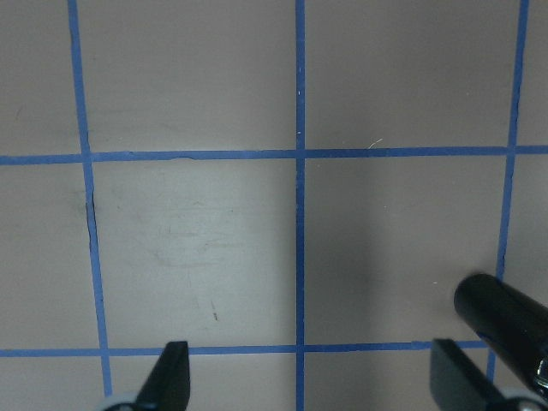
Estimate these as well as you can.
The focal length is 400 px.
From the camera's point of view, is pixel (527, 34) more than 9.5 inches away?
Yep.
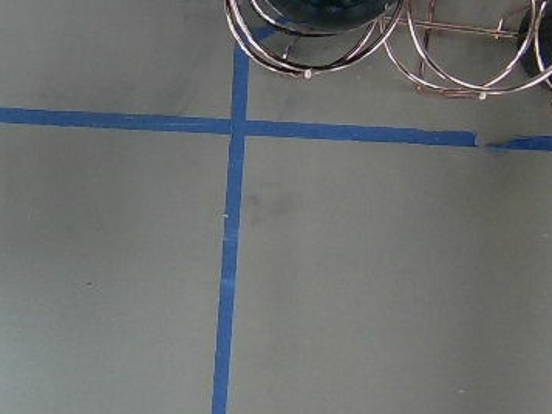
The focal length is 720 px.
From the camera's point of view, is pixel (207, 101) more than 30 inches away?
Nope.
